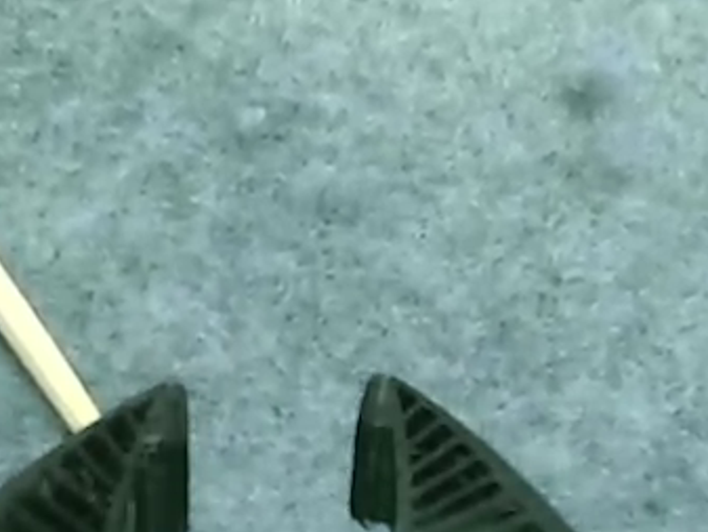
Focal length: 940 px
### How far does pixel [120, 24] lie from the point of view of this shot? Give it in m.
about 0.151m

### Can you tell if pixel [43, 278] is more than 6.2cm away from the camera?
yes

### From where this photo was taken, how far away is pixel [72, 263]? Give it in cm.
about 14.5cm

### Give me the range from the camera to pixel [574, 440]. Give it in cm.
about 15.9cm

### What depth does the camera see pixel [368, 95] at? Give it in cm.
about 15.9cm

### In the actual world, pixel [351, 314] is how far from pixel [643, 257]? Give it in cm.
about 5.1cm

